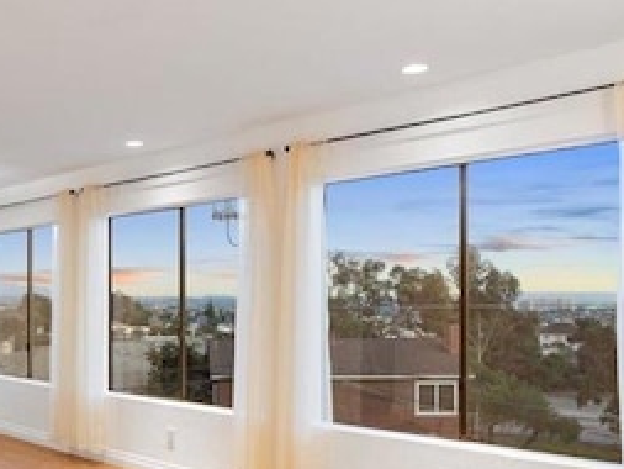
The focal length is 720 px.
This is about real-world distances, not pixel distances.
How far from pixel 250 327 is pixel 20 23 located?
2.61m

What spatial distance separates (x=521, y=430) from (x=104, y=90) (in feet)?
10.5

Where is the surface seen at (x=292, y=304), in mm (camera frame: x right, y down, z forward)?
(-153, 458, 4658)

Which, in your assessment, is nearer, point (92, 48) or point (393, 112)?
point (92, 48)

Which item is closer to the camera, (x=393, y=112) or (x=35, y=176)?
(x=393, y=112)

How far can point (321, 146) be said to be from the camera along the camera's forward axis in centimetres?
473

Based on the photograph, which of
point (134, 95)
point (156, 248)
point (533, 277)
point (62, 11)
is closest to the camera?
point (62, 11)

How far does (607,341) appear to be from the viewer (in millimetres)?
4678

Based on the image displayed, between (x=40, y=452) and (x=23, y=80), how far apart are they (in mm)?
3980

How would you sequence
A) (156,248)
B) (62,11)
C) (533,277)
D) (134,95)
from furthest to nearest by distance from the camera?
(156,248)
(533,277)
(134,95)
(62,11)

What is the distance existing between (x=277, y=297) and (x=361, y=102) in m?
1.32

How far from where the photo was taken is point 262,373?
187 inches

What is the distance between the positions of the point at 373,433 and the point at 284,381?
63 centimetres

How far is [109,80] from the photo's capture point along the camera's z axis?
3838 millimetres

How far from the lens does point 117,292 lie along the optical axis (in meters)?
6.40

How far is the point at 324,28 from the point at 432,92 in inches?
47.6

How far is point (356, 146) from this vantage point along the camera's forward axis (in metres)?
4.62

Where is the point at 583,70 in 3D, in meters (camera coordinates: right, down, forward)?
(1.25, -0.77, 3.93)

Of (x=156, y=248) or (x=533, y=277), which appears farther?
(x=156, y=248)

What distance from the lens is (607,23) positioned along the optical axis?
3.58 meters

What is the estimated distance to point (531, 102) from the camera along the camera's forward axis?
13.3ft

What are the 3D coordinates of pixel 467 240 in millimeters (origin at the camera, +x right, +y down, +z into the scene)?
(840, 54, 4412)

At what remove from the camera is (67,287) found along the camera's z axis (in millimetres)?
6234
